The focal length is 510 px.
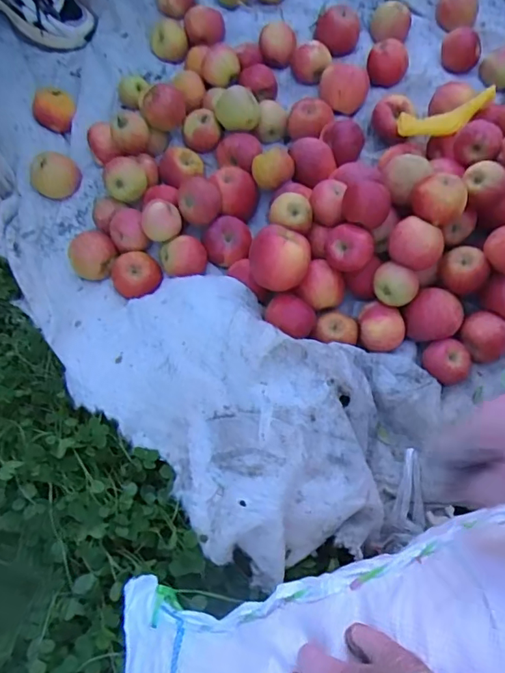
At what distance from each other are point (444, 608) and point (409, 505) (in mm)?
226

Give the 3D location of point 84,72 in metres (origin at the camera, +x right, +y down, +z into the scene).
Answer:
(-0.284, -0.446, 0.861)

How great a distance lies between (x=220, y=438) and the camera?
58.5cm

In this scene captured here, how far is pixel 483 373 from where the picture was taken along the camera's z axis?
0.71 m

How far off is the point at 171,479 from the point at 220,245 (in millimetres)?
329

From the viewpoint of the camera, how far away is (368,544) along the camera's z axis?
2.013 feet

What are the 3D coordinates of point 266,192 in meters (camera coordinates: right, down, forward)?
(0.021, -0.220, 0.777)

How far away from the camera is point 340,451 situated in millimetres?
561

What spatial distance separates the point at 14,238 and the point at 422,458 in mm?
649

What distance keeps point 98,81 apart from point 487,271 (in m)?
0.68

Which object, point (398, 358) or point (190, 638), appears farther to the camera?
point (398, 358)

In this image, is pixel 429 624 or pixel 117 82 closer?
pixel 429 624

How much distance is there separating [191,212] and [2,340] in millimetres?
319

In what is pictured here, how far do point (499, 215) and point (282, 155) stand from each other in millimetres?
312

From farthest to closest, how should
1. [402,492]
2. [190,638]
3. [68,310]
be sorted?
[68,310]
[402,492]
[190,638]

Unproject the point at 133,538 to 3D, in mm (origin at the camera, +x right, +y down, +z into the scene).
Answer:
(-140, 237, 597)

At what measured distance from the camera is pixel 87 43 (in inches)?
35.13

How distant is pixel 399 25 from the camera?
94.9cm

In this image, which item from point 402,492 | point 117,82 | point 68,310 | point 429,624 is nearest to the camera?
point 429,624

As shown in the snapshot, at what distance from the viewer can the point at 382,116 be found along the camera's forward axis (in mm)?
832

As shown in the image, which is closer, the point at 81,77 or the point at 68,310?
the point at 68,310

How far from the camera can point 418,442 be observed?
2.115 ft

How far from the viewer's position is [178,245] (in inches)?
27.68
